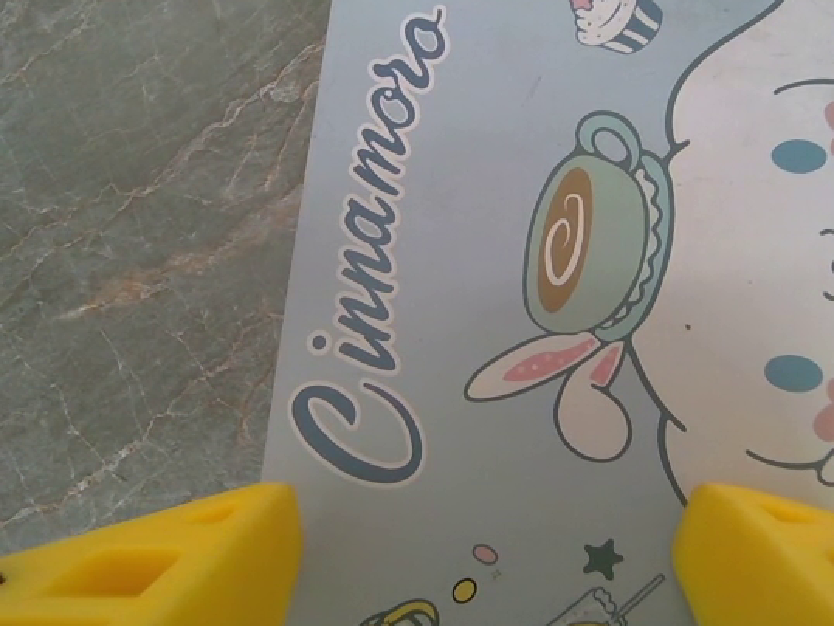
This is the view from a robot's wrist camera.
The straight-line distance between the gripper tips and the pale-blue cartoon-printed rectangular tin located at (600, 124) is 111 mm.
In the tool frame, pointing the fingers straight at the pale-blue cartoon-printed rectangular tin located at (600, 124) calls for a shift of 28 mm right and 40 mm up.
